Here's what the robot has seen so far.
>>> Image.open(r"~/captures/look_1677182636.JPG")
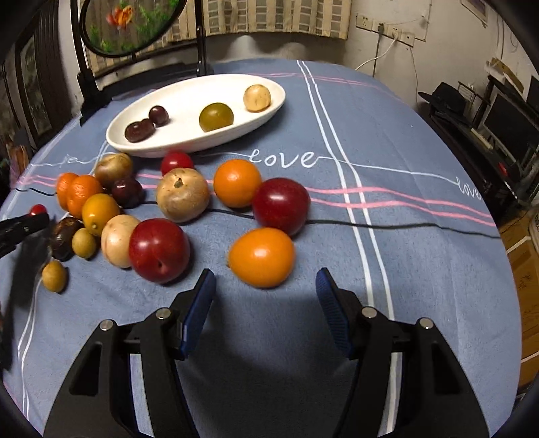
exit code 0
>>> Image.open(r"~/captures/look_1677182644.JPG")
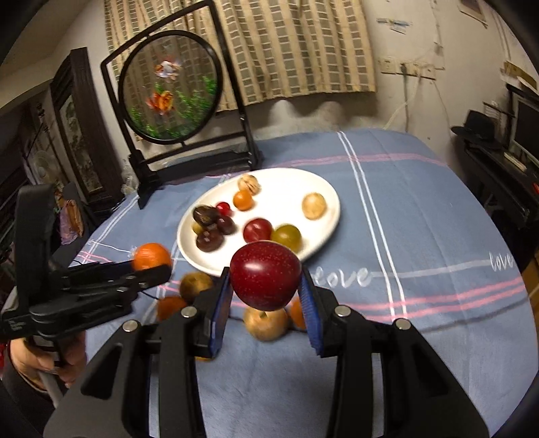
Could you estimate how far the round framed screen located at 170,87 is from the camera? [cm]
37.2 cm
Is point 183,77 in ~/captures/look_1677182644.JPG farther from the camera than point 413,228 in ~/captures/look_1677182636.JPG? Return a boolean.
true
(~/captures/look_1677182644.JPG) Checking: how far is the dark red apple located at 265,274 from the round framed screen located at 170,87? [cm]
48.7 cm
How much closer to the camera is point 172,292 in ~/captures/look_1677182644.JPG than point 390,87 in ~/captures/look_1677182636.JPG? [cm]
54.9 cm
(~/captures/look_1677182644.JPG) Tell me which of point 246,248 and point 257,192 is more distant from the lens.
point 257,192
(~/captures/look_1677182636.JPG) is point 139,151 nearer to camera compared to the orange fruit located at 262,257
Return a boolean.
false
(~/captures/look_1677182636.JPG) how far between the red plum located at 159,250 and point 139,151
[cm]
12.2 cm
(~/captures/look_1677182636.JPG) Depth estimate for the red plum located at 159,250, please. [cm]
10.6 cm
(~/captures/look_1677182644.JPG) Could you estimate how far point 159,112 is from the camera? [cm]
41.3 cm
